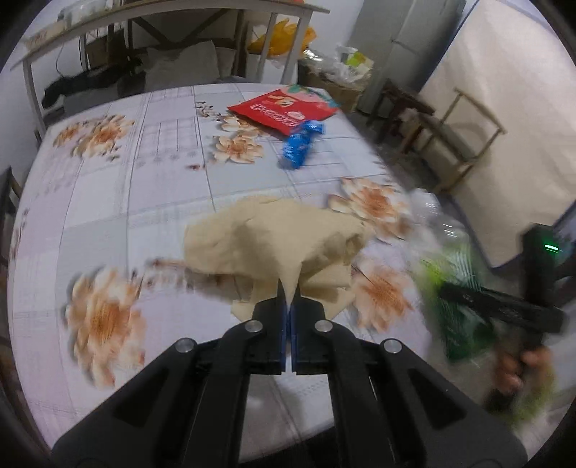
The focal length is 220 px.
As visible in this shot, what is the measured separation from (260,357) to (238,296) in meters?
0.118

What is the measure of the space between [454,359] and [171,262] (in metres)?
0.329

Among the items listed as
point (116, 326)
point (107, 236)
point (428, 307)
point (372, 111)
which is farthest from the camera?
point (372, 111)

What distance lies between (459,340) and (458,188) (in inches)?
59.23

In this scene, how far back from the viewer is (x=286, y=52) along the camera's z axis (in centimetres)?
120.7

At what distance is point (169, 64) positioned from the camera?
28.81 inches

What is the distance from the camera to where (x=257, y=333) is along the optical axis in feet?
0.245

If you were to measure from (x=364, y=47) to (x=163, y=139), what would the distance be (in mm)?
1944

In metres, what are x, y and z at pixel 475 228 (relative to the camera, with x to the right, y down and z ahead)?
(1.284, -0.010, 1.122)

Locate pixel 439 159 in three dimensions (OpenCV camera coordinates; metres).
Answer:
(1.123, -0.526, 1.322)

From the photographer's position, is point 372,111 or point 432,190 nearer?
point 432,190

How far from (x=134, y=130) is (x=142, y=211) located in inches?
7.29

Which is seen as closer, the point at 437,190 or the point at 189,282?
the point at 189,282

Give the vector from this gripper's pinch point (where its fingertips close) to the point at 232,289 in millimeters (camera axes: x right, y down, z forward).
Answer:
(-49, 17, 51)

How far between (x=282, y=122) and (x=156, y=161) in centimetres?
21.0

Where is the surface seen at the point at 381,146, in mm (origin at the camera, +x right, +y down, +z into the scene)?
(648, -587, 1390)

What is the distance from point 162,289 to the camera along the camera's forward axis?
164mm

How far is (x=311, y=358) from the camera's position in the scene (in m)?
0.066

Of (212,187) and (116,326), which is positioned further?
(212,187)

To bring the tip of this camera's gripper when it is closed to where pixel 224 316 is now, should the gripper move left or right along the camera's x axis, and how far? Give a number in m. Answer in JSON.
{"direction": "left", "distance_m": 0.052}

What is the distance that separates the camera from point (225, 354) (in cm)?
6.3

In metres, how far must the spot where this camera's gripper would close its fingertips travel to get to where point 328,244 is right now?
0.037

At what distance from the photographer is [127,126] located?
273mm

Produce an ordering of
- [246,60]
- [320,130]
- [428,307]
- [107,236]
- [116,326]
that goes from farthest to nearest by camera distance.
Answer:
[246,60]
[320,130]
[428,307]
[107,236]
[116,326]

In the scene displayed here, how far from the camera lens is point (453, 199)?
1268 millimetres

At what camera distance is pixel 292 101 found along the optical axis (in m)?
0.398

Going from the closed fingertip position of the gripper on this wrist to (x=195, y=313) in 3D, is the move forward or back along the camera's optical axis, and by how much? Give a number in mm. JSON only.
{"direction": "forward", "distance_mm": 31}
